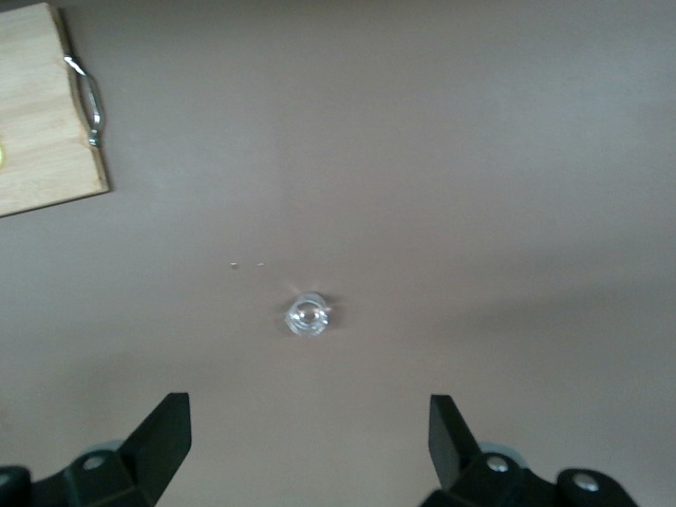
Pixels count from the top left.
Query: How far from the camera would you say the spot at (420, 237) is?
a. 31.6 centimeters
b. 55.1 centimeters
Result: b
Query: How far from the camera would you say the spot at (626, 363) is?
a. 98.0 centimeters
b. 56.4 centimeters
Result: b
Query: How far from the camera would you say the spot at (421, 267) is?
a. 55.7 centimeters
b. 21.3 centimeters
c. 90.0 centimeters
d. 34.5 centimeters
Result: a
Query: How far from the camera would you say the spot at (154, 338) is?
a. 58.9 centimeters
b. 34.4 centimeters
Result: a
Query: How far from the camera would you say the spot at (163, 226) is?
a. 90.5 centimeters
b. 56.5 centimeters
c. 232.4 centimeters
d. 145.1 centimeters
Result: b
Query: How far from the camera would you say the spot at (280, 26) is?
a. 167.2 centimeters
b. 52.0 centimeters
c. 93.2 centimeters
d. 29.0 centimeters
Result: b
